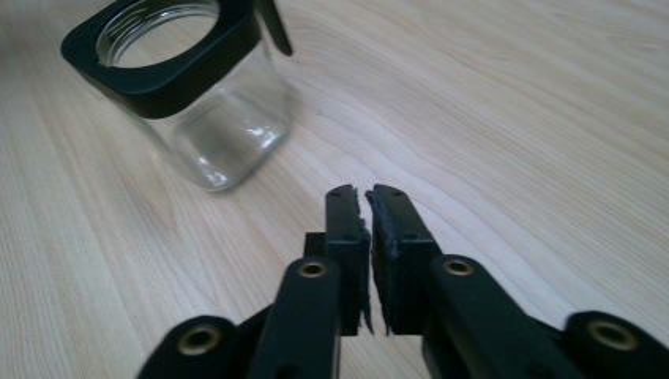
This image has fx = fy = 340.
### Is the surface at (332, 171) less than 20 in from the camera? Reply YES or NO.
YES

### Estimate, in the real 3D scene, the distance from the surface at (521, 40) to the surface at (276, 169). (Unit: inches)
Estimated: 7.6 in.

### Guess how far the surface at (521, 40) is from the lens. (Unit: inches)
Looks like 9.4 in.

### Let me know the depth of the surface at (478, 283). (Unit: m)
Approximately 0.063 m.

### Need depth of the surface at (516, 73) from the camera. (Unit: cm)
Close to 22.3 cm.

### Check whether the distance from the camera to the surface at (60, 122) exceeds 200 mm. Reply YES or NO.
YES

